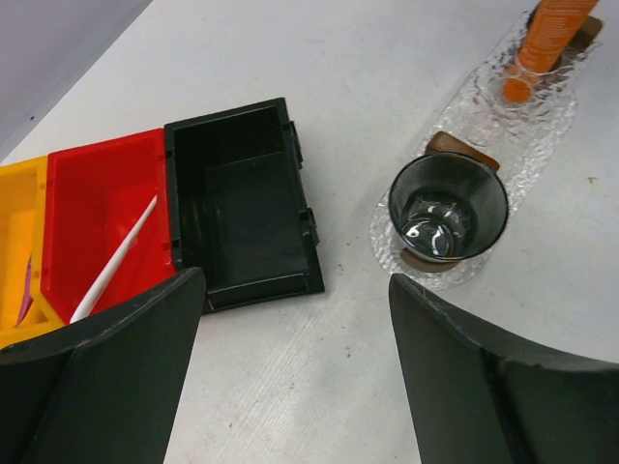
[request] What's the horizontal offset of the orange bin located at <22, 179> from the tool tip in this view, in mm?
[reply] left by 289 millimeters
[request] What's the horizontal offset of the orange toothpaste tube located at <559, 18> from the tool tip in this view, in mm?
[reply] right by 200 millimeters
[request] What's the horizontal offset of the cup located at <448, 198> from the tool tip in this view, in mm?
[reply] right by 121 millimeters
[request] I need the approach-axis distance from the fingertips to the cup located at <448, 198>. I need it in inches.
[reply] roughly 5.7 inches
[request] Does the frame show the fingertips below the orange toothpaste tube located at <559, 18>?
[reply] yes
